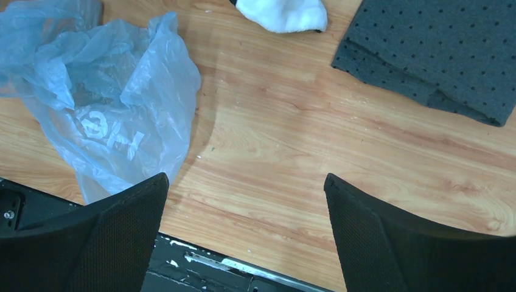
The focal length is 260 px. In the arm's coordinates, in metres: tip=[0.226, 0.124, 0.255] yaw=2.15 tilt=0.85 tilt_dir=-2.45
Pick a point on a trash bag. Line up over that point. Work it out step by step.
Trash bag: pixel (104, 79)
Where the gripper would land: (273, 154)
Offset right in the image ≈ -0.246 m
Offset up in the image ≈ 0.110 m
Image right, in the arm's axes = (cos(yaw), sin(yaw)) = (cos(2.15), sin(2.15)) = (-0.547, 0.837)
Image up, in the arm's axes = (-sin(yaw), cos(yaw)) = (-0.837, -0.547)
Move = offset right · image right + offset up · image up = -0.246 · (-0.547, 0.837) + 0.110 · (-0.837, -0.547) = (0.042, -0.266) m
Target = tip + move = (0.226, 0.124) + (0.042, -0.266) = (0.268, -0.142) m
Distance to move = √(0.042² + (-0.266)²) = 0.269 m
Lined up already (within 0.02 m)? 0.269 ≥ 0.02, so no
